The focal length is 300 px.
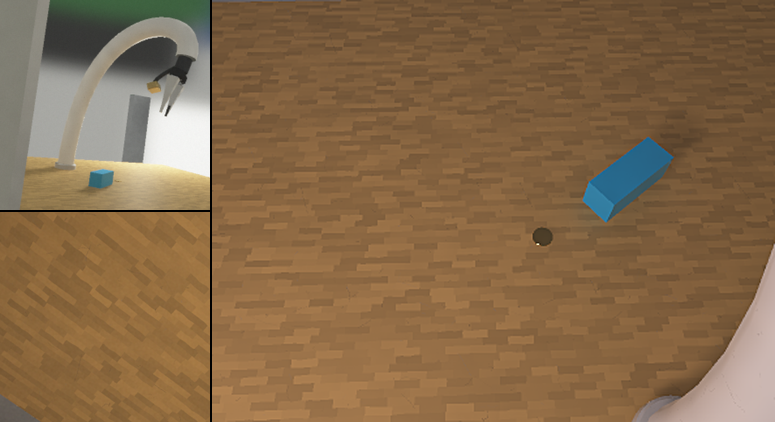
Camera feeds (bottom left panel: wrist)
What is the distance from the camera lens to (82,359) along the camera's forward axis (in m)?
0.40

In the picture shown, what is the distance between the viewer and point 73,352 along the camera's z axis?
15.58 inches

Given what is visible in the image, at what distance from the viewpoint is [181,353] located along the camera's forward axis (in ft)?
1.17

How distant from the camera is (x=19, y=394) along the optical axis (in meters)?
0.44

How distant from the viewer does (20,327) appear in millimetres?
404

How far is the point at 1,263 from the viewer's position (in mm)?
385
